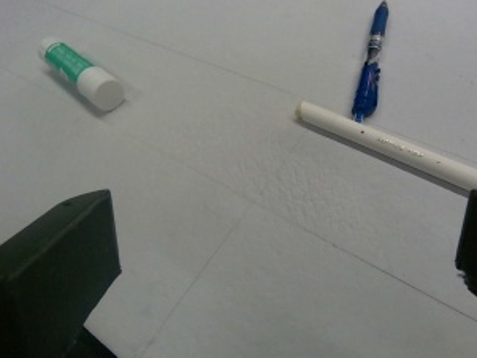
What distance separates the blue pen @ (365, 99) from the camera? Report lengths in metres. 0.240
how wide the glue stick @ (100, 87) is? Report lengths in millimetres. 21
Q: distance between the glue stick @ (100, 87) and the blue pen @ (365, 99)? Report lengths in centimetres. 19.1
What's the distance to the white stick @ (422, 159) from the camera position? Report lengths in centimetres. 21.0
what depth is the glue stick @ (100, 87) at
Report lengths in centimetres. 25.3
